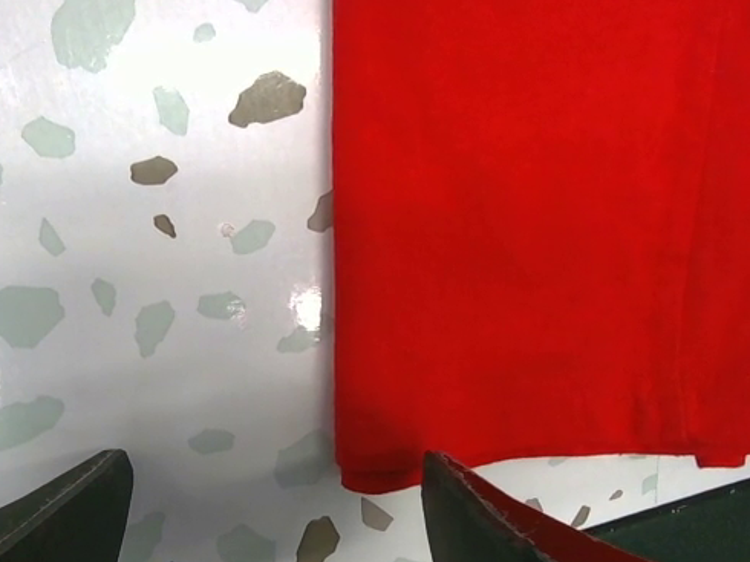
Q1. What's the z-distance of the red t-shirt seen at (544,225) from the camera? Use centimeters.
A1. Estimated at 16.3 cm.

